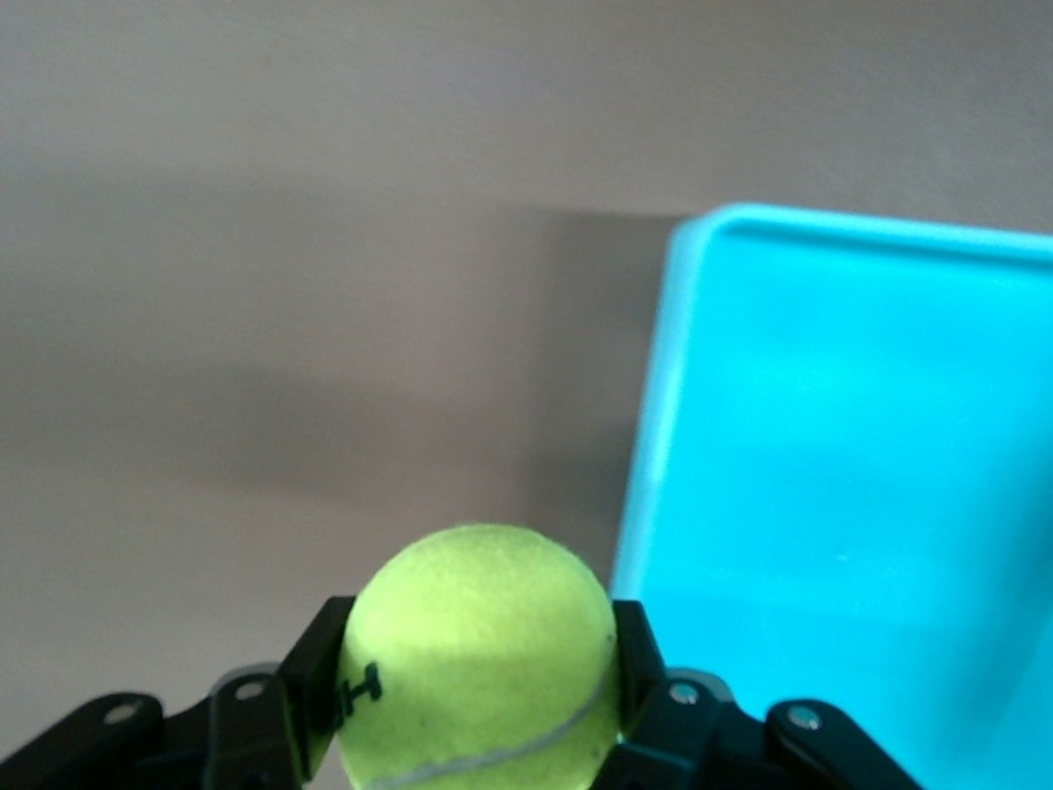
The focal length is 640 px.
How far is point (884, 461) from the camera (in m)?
0.31
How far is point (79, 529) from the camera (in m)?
0.34
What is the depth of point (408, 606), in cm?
12.3
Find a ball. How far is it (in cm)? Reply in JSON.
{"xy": [477, 649], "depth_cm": 11.5}
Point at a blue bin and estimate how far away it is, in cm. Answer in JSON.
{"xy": [841, 492], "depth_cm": 31.7}
